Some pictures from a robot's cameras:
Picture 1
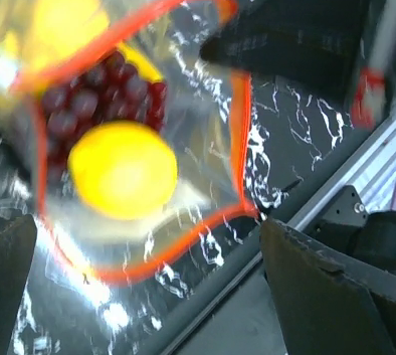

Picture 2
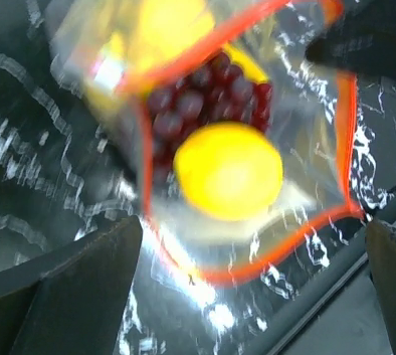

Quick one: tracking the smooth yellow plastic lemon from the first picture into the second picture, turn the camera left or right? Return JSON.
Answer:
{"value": "right"}
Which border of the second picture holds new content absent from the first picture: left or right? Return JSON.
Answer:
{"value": "left"}
